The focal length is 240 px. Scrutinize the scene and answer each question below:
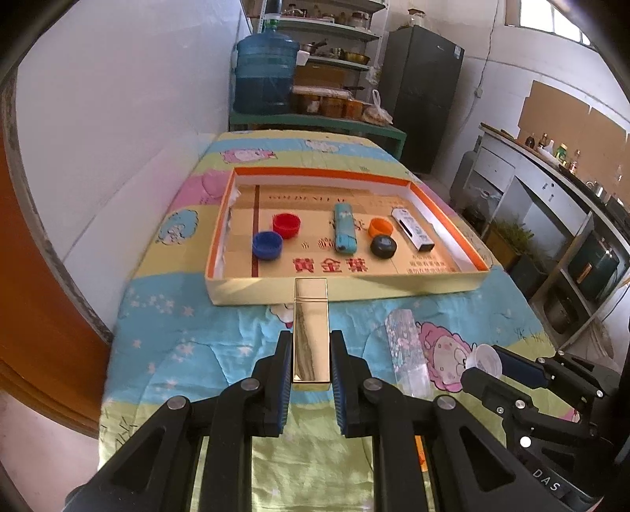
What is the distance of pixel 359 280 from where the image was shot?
0.644 feet

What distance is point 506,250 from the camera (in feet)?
3.323

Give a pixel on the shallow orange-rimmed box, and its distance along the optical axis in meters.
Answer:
(448,284), 0.226 meters

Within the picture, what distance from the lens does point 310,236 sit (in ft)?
0.880

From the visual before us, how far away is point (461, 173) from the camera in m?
1.481

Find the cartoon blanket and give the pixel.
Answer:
(189,347)

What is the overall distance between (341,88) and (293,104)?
0.272m

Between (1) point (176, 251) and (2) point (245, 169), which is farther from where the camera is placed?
(2) point (245, 169)

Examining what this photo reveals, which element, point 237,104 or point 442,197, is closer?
point 237,104

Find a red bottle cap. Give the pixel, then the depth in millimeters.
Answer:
(286, 225), 268 millimeters

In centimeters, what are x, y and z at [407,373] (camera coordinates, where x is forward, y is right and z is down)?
(15.6, 6.9, 7.2)

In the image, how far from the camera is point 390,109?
5.348ft

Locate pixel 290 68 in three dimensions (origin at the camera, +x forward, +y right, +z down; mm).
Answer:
(740, -91, -873)

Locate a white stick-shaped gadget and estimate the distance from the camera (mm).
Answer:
[413,230], 292 mm

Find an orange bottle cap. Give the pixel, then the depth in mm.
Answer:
(380, 228), 288 mm

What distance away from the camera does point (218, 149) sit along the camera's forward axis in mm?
491

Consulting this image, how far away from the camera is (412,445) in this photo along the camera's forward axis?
50 mm

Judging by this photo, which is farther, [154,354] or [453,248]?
[453,248]

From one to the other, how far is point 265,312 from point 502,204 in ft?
4.835

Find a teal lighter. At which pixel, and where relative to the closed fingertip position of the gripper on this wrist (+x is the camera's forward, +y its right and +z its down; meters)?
[345, 233], offset (0.132, 0.037, -0.081)

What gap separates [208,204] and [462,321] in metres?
0.345

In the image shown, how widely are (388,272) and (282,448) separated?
195 millimetres

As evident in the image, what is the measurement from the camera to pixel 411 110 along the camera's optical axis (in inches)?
62.86
